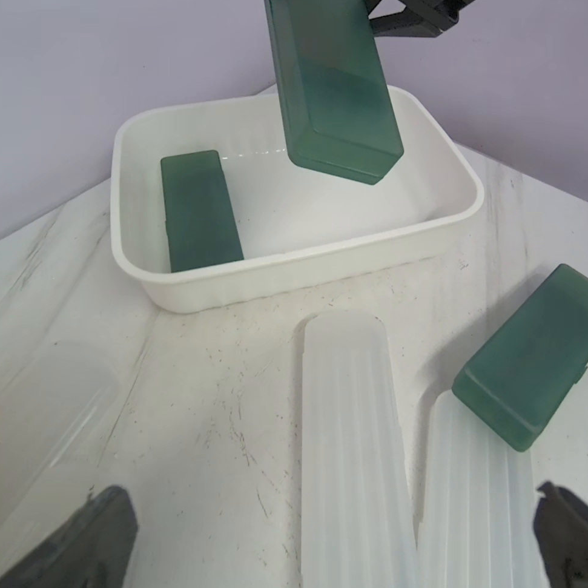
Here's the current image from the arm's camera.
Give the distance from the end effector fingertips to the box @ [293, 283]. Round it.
approximately 31 centimetres
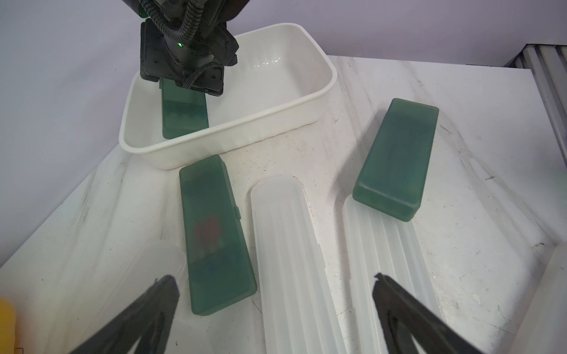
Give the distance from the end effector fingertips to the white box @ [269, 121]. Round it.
approximately 25 centimetres
